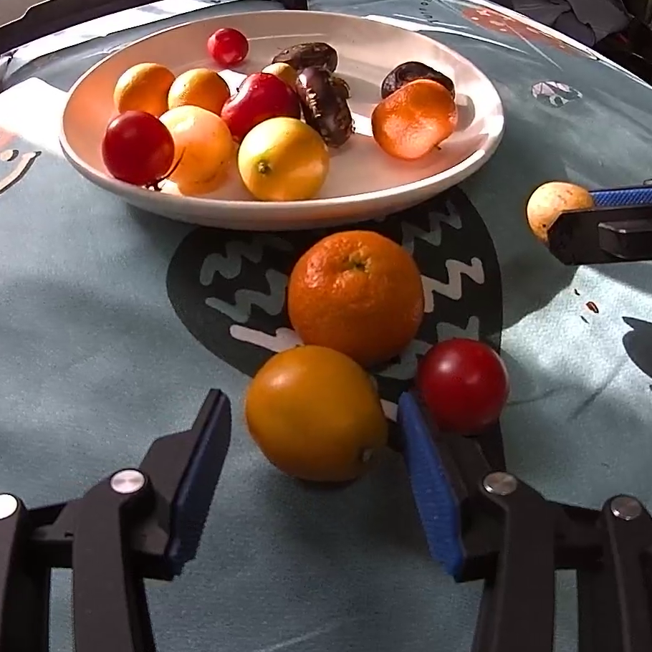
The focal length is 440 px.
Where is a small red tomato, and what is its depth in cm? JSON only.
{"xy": [461, 380], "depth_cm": 12.3}
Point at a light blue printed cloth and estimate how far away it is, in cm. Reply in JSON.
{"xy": [8, 331], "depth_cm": 15.2}
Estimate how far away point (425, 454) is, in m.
0.093
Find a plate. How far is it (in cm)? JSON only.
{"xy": [366, 49], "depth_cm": 31.0}
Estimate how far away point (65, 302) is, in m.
0.163
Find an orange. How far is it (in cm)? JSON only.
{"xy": [354, 289], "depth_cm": 13.2}
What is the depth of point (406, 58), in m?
0.294
